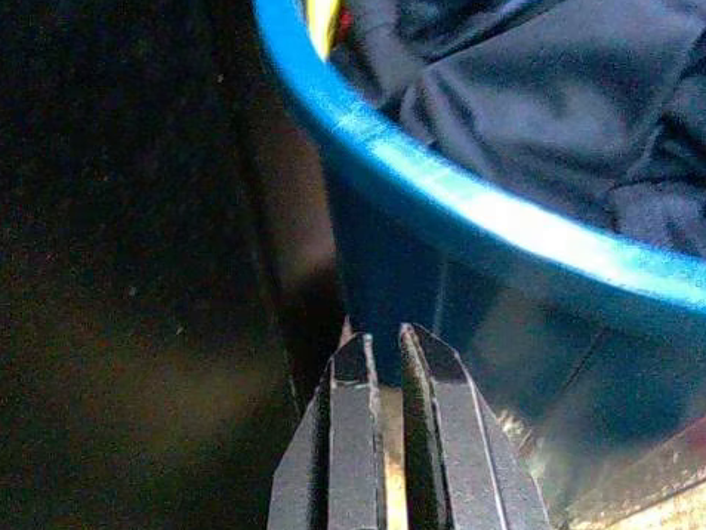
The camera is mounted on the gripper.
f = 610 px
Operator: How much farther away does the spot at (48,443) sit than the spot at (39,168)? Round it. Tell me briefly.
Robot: Depth difference is 0.05 m.
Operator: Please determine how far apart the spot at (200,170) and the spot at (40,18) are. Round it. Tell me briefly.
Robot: They're about 0.11 m apart.
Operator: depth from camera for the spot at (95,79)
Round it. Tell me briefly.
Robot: Depth: 0.20 m.
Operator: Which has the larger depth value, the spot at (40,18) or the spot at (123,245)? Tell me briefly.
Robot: I'd go with the spot at (123,245).
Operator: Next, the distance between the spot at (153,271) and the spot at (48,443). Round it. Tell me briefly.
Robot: Just about 0.08 m.
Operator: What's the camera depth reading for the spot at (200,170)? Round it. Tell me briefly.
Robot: The spot at (200,170) sits about 0.28 m away.
